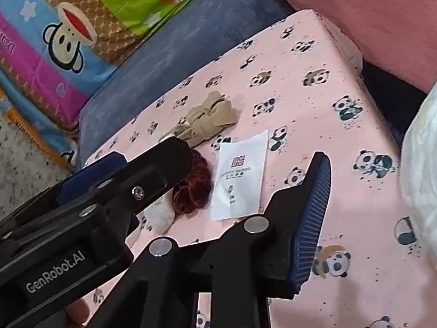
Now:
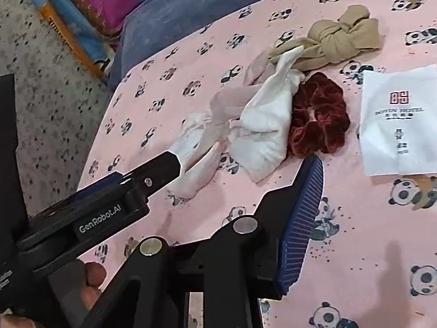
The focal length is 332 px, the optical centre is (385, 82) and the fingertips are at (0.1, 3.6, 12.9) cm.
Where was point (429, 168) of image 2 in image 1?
[247, 211]
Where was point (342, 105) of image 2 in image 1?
[205, 172]
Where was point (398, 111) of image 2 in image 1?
[234, 172]
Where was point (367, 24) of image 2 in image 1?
[220, 106]
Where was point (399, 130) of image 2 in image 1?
[231, 186]
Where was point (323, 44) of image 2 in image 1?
[193, 126]
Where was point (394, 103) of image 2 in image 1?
[234, 166]
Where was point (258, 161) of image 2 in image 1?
[158, 219]
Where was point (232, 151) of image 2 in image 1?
[144, 214]
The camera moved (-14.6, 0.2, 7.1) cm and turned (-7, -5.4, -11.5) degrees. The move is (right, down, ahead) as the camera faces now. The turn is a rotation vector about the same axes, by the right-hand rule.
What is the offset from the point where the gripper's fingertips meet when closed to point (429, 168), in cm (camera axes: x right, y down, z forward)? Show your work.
Match in image 1: (247, 211)
Lens distortion: too large to triangulate
Depth: about 21.5 cm
Right of the camera = (x - centre x) * depth / focal length = (429 - 385) * 21.5 / 332 = 2.8 cm
Down from the camera = (y - centre y) * depth / focal length = (168 - 82) * 21.5 / 332 = 5.6 cm
Offset = (right, down, depth) - fingertips = (2.8, 5.6, 21.5) - (0.1, 3.6, 12.9) = (2.7, 2.0, 8.6) cm
Would the fingertips close on that exact spot? no
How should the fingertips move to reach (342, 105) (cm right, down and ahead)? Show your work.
Match in image 1: (205, 172)
Lens distortion: too large to triangulate
Depth: about 27.3 cm
Right of the camera = (x - centre x) * depth / focal length = (342 - 385) * 27.3 / 332 = -3.5 cm
Down from the camera = (y - centre y) * depth / focal length = (105 - 82) * 27.3 / 332 = 1.9 cm
Offset = (right, down, depth) - fingertips = (-3.5, 1.9, 27.3) - (0.1, 3.6, 12.9) = (-3.6, -1.7, 14.4) cm
Would the fingertips close on that exact spot? no
